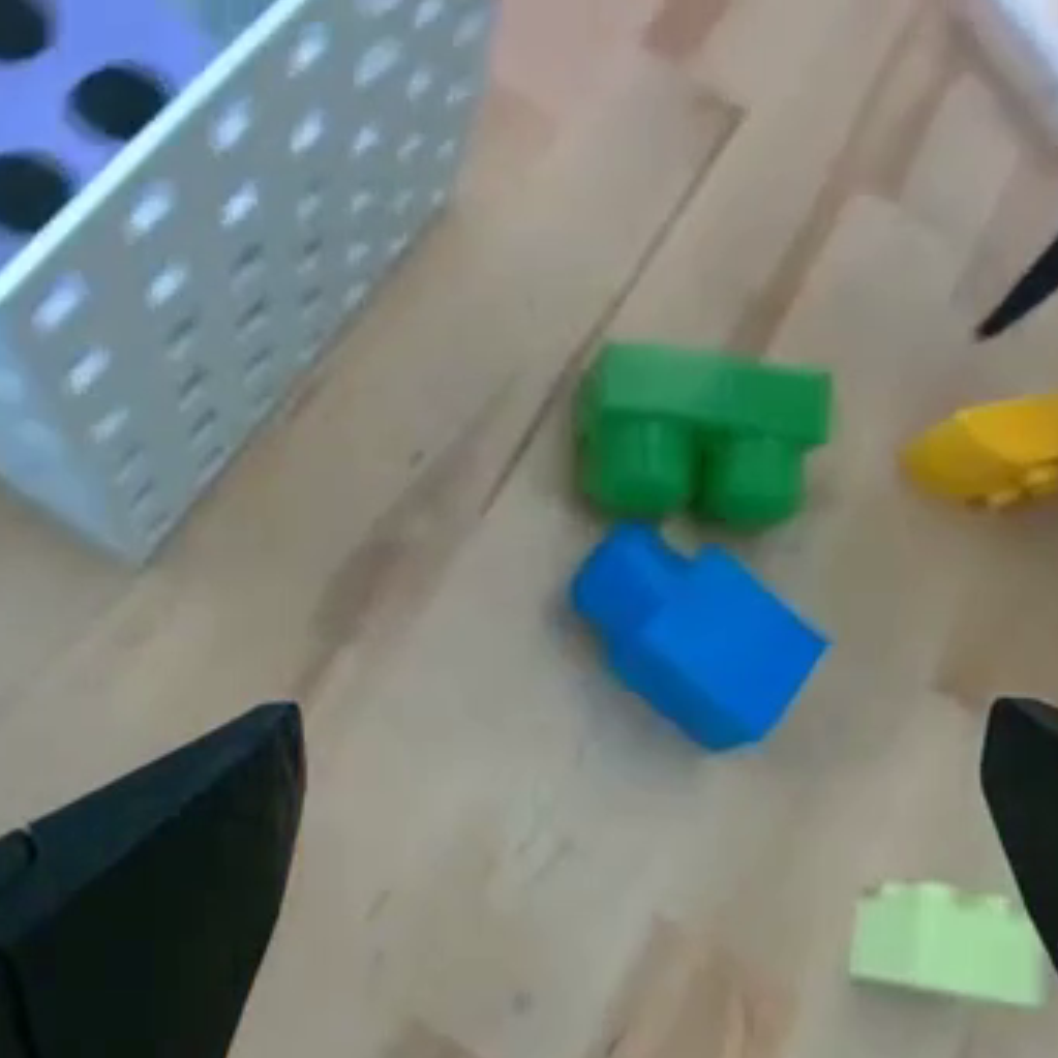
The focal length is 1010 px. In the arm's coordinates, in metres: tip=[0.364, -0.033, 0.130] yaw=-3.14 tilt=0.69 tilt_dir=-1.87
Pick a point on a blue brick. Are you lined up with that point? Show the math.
Blue brick: pixel (699, 637)
Going straight down, the gripper lands at: (462, 818)
Gap right in the picture ≈ 0.051 m
Gap up in the picture ≈ 0.040 m
Picture right, in the arm's axes = (cos(yaw), sin(yaw)) = (cos(-3.14), sin(-3.14)) = (-1.000, -0.002)
Picture up, in the arm's axes = (-sin(yaw), cos(yaw)) = (0.002, -1.000)
Move = gap right × picture right + gap up × picture up = 0.051 × (-1.000, -0.002) + 0.040 × (0.002, -1.000) = (-0.051, -0.040) m
Target = tip + move = (0.364, -0.033) + (-0.051, -0.040) = (0.313, -0.073) m
Distance to move = √((-0.051)² + (-0.040)²) = 0.065 m
Lined up (within 0.02 m)? 0.065 ≥ 0.02, so no
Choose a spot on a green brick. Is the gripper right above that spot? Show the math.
Green brick: pixel (705, 429)
Going straight down, the gripper lands at: (462, 818)
Gap right in the picture ≈ 0.056 m
Gap up in the picture ≈ 0.096 m
Picture right, in the arm's axes = (cos(yaw), sin(yaw)) = (cos(-3.14), sin(-3.14)) = (-1.000, -0.002)
Picture up, in the arm's axes = (-sin(yaw), cos(yaw)) = (0.002, -1.000)
Move = gap right × picture right + gap up × picture up = 0.056 × (-1.000, -0.002) + 0.096 × (0.002, -1.000) = (-0.056, -0.096) m
Target = tip + move = (0.364, -0.033) + (-0.056, -0.096) = (0.308, -0.129) m
Distance to move = √((-0.056)² + (-0.096)²) = 0.111 m
Lined up (within 0.02 m)? 0.111 ≥ 0.02, so no
